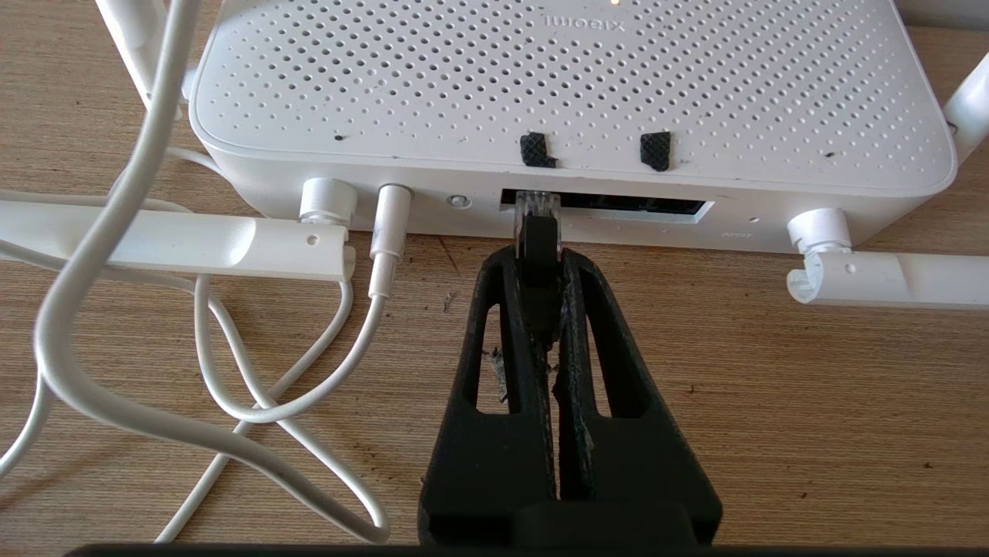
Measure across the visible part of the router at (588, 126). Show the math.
Actual size ≈ 19.5 cm
Opposite edges: (192, 126), (946, 126)
Apparent size = 946 - 192 = 754 px
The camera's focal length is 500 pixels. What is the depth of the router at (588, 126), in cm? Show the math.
Distance from the camera = focal length * actual size / apparent size = 500 * 19.5 / 754 = 12.9 cm
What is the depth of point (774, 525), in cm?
12.2
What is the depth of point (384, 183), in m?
0.12
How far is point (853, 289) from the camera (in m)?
0.12
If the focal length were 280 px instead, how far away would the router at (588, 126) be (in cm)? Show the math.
Distance from the camera = focal length * actual size / apparent size = 280 * 19.5 / 754 = 7.2 cm
